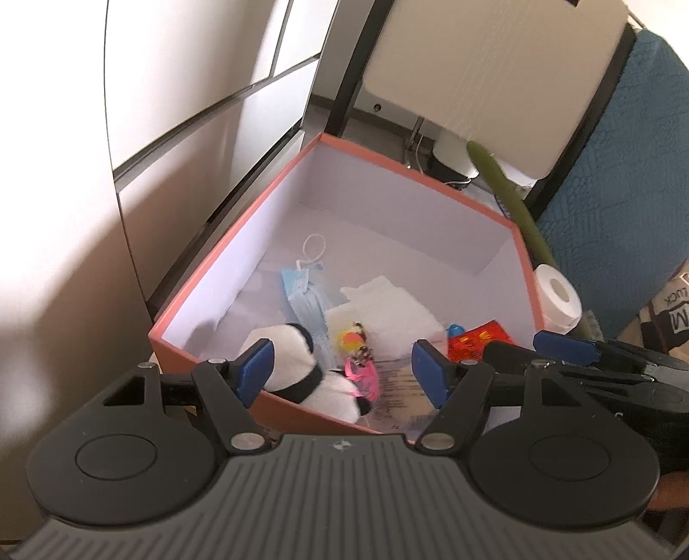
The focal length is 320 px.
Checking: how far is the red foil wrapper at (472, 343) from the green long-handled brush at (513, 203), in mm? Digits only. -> 218
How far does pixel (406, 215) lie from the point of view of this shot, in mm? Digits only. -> 435
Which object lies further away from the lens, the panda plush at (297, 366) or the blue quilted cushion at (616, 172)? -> blue quilted cushion
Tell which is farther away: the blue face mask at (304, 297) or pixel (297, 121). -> pixel (297, 121)
